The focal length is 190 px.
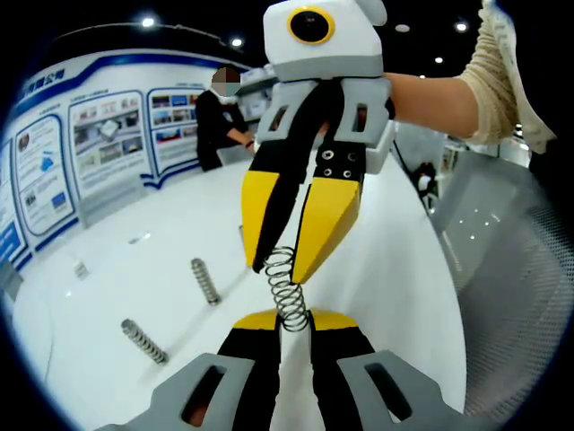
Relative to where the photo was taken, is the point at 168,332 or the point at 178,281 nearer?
the point at 168,332

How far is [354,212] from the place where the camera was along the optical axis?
81 mm

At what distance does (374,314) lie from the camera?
0.505 feet

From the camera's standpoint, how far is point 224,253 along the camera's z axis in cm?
27.9

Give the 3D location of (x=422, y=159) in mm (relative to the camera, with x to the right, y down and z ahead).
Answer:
(920, -421, 1043)

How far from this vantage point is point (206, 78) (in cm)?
202.4

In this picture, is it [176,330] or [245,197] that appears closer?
[245,197]

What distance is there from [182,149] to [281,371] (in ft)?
8.349

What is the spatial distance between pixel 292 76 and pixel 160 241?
382 millimetres

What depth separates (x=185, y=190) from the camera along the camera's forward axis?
75.1cm

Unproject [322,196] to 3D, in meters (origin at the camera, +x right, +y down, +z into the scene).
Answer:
(0.013, -0.010, 0.076)

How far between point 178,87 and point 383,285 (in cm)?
277.2

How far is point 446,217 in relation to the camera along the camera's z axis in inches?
11.00

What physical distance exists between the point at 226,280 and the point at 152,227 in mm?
347

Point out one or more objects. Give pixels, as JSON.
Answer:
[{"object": "spring", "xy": [289, 297]}]

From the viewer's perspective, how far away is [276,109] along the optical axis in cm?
10.9

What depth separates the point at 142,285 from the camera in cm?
21.0
